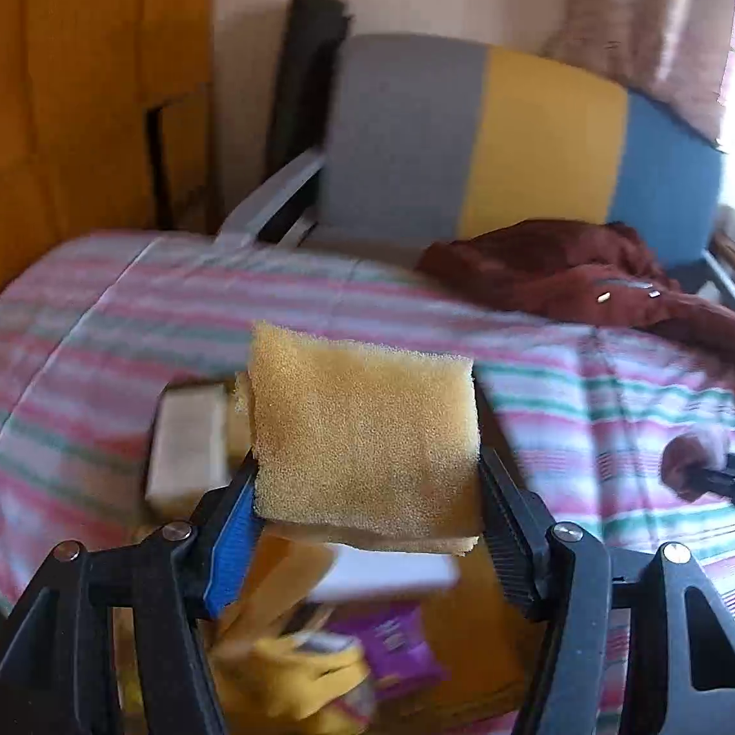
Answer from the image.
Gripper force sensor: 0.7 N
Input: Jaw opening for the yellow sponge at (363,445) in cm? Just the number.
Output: 6.5
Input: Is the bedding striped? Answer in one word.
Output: Yes
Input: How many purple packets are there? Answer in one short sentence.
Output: There is one purple packet.
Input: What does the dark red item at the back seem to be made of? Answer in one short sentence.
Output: It seems to be made of soft fabric.
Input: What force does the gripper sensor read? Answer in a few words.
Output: 0.7 N
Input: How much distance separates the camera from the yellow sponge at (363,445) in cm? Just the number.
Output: 10.7
